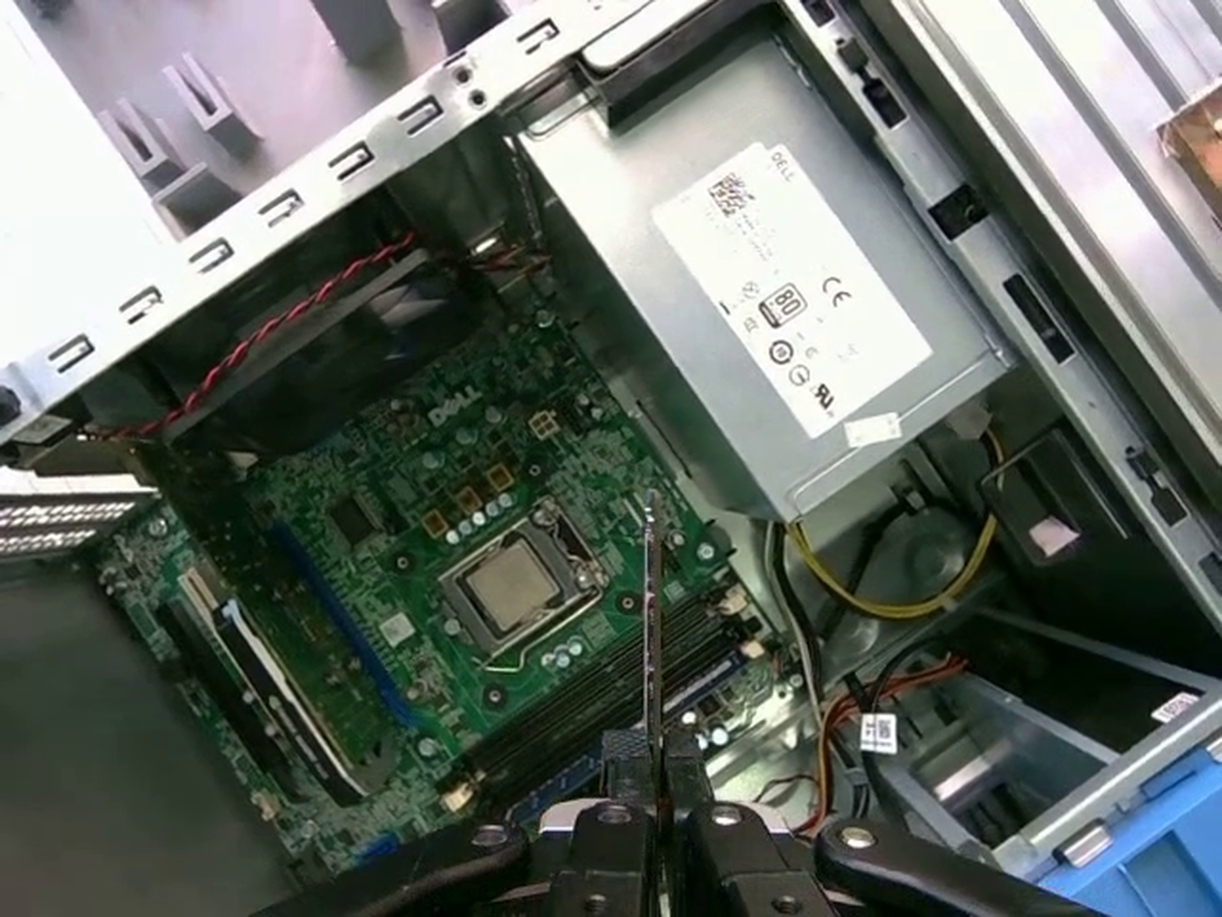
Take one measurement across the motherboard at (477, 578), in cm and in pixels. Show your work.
Physical size: about 24.7 cm
Edge pixels: (186, 692), (685, 498)
Apparent size = sqrt((685 - 186)^2 + (692 - 498)^2) = 535 px
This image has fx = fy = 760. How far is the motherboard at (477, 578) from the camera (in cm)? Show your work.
Depth = focal length * physical size / apparent size = 760 * 24.7 / 535 = 35.1 cm
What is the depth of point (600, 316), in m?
0.298
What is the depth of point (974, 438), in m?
0.286
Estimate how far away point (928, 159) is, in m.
0.203
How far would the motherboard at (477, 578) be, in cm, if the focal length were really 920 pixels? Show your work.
Depth = focal length * physical size / apparent size = 920 * 24.7 / 535 = 42.5 cm
